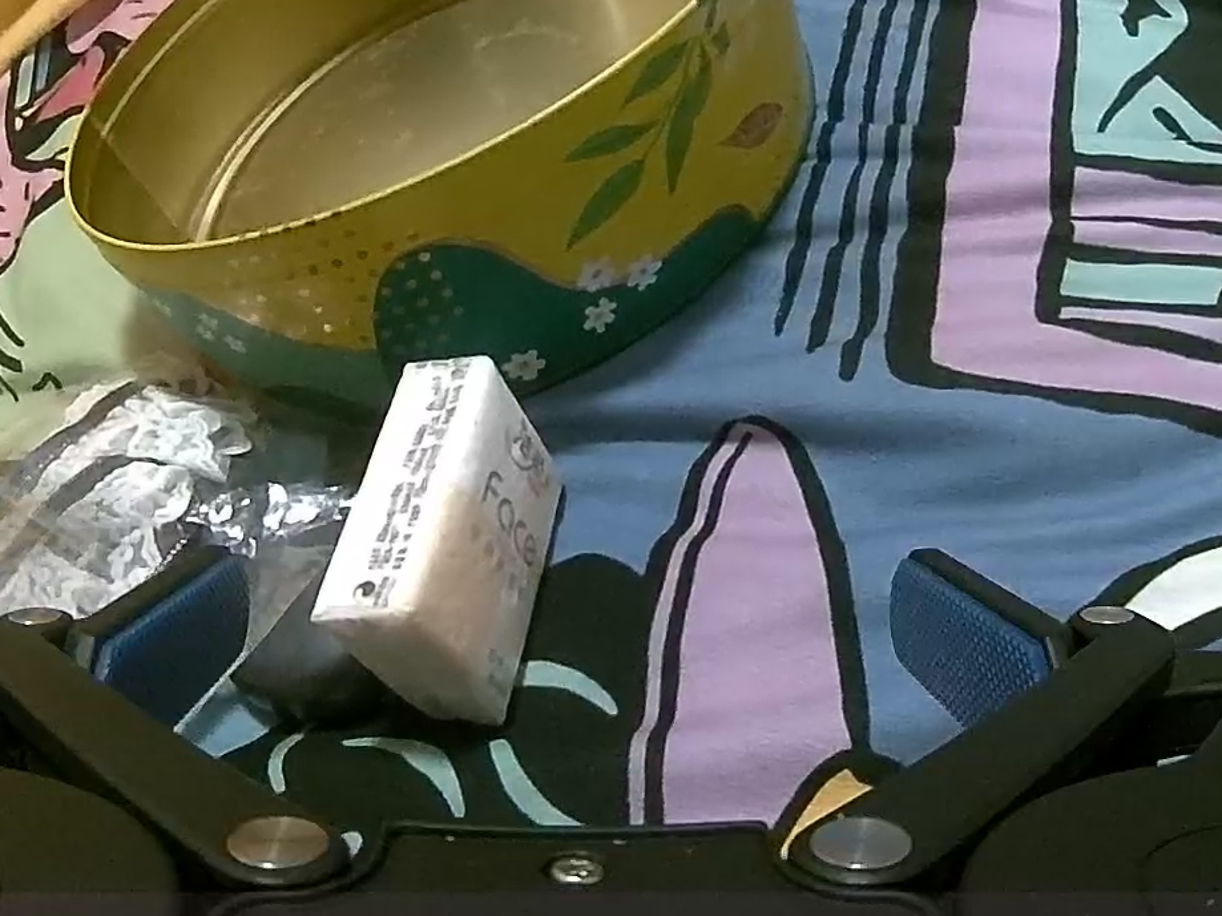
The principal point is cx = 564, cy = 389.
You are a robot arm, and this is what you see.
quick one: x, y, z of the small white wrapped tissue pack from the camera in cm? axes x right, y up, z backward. (-2.6, -4.9, -20.5)
